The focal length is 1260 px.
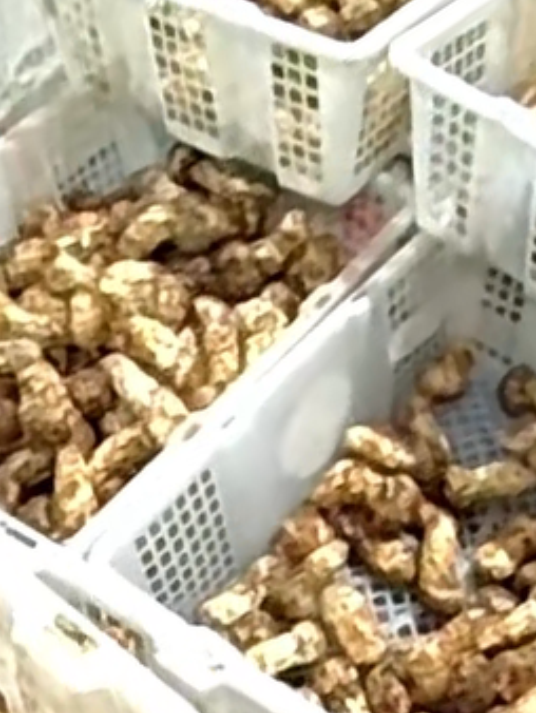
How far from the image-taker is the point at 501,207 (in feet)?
3.164

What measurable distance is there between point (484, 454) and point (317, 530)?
0.176m

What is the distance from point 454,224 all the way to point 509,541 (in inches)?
10.20

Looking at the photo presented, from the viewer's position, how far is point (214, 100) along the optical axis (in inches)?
41.41

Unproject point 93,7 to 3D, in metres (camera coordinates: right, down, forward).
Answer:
(-0.141, -0.284, 1.056)

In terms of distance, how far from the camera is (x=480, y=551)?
39.32 inches

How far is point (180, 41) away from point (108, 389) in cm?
28.6

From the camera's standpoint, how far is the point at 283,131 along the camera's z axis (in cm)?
102.4

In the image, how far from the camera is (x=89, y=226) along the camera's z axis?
1.143 metres

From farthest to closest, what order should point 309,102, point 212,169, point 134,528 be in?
point 212,169
point 309,102
point 134,528

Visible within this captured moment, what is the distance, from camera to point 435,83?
0.910m

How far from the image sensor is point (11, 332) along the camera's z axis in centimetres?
103.9

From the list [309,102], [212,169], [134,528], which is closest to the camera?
[134,528]

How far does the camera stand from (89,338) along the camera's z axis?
39.93 inches

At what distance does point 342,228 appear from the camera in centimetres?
113.0

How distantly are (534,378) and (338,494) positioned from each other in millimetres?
223

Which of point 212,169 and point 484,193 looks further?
point 212,169

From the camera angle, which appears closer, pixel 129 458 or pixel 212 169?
pixel 129 458

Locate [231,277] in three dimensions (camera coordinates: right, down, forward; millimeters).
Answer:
(-31, -67, 1077)

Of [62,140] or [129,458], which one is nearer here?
[129,458]

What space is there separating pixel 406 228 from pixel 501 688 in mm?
390

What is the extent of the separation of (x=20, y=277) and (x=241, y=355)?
0.691 feet

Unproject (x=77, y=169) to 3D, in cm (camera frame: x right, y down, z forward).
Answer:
(-18.3, -17.9, 123.5)
